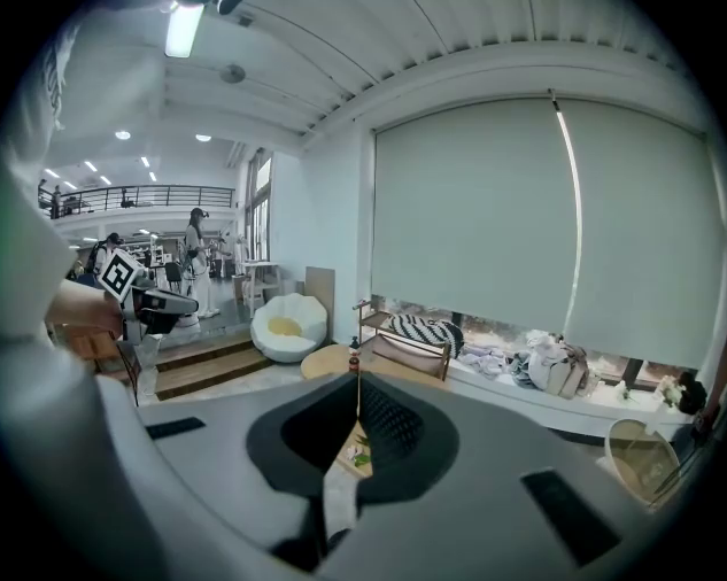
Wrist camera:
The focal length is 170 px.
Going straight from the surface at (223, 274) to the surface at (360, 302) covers 5.22 meters.
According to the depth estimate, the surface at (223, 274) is 4.59 meters from the camera.
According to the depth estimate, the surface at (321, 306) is 2.06 meters from the camera.
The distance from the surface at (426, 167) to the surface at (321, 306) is 1.83 meters.
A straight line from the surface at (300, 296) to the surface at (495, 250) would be 2.12 meters long.
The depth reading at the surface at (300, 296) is 2.16 meters.
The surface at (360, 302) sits 1.81 meters from the camera.
